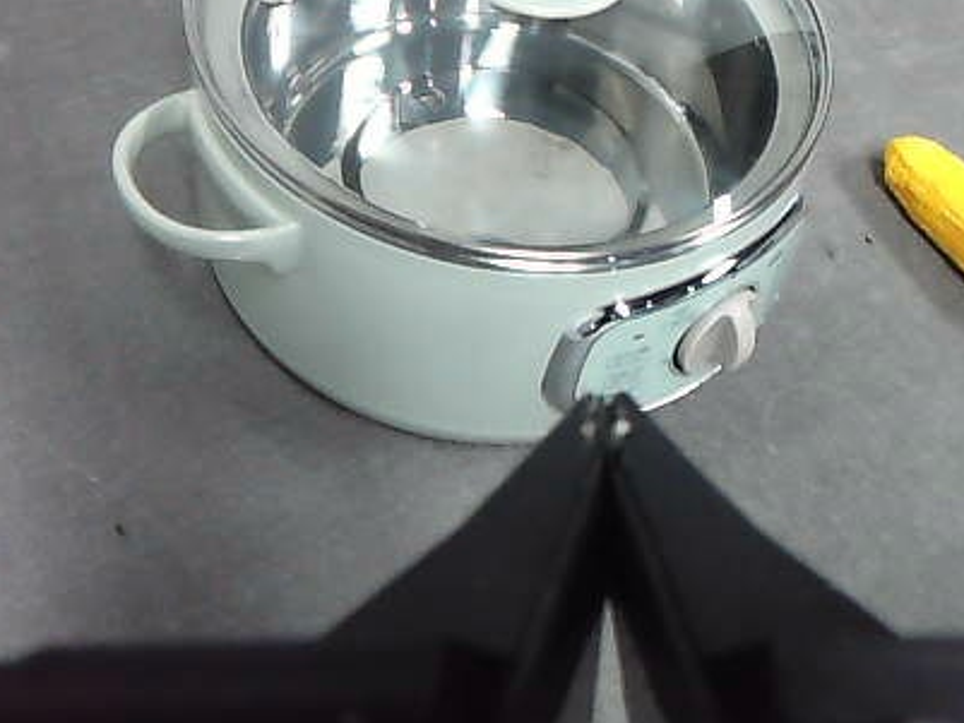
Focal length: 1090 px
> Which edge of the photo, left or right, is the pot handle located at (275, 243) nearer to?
left
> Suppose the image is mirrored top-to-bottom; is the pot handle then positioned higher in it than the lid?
yes
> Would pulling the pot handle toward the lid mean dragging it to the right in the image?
yes
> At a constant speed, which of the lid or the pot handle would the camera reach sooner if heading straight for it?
the pot handle
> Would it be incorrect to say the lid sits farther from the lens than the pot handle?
no
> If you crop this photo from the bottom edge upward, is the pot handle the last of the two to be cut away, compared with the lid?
no
